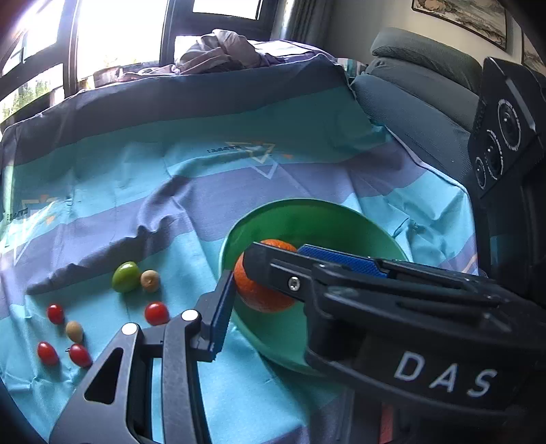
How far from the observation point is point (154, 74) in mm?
408

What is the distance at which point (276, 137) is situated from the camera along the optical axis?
1.886ft

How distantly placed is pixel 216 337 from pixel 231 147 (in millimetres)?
500

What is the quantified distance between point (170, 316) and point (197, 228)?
0.14 metres

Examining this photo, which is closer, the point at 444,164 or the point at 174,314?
the point at 174,314

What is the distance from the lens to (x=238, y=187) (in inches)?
15.17

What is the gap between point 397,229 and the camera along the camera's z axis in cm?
37.4

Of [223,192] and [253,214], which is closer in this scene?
[253,214]

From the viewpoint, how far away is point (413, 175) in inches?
20.21

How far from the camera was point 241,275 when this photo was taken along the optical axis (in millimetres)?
106

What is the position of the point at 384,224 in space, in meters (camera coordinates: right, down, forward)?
(0.229, 0.002, 0.391)

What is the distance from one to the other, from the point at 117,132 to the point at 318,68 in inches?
23.08

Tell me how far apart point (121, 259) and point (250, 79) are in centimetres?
53.9

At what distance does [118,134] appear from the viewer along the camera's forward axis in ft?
1.24

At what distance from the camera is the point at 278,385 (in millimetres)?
139

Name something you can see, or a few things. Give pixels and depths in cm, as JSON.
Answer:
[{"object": "green fruit", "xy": [125, 277], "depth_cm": 19.7}, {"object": "bowl", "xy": [307, 219], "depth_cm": 27.5}, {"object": "brown fruit", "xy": [150, 280], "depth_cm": 20.7}, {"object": "grey sofa", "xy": [420, 89], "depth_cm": 55.9}]

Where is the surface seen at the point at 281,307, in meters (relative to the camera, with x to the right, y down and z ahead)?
(0.004, 0.044, 0.104)

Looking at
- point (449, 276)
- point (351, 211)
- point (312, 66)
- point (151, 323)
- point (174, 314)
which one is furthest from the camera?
point (312, 66)
